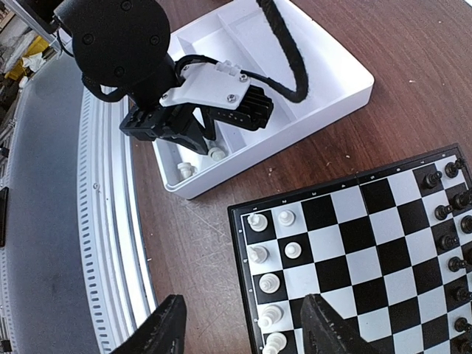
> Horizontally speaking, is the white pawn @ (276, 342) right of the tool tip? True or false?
True
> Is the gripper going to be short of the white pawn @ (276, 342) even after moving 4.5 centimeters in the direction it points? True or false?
True
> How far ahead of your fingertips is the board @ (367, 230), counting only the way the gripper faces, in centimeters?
11.7 centimeters or so.
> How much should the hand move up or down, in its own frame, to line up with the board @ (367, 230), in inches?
It's 2.0 inches down.
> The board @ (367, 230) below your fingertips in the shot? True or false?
False.
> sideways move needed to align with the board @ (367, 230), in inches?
That's 4.8 inches right.
